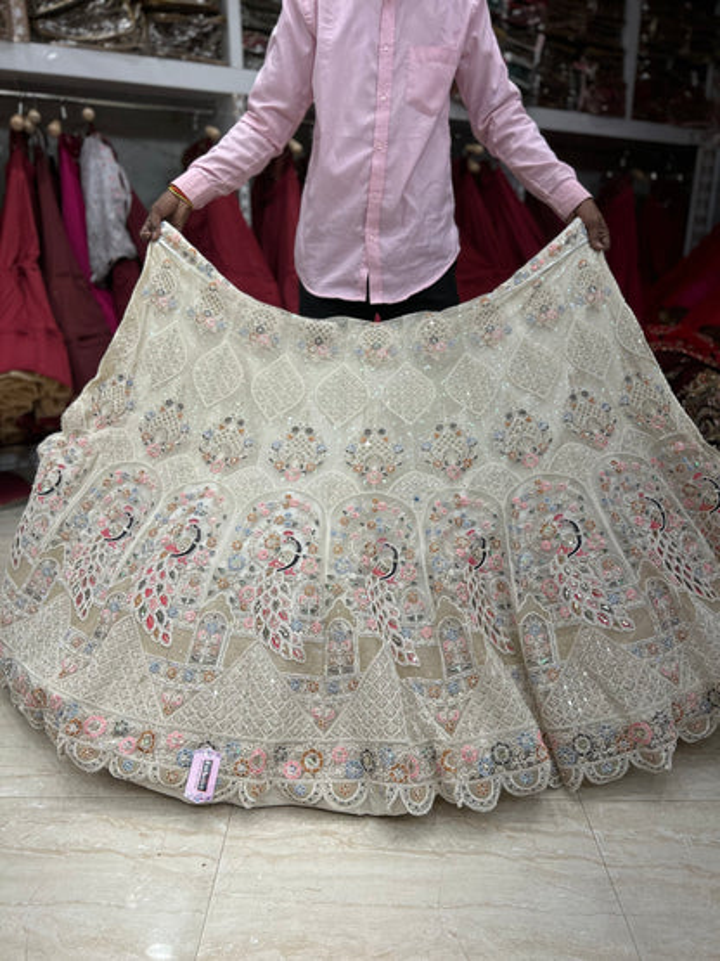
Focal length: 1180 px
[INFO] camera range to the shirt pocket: 2.43m
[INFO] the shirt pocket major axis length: 0.14m
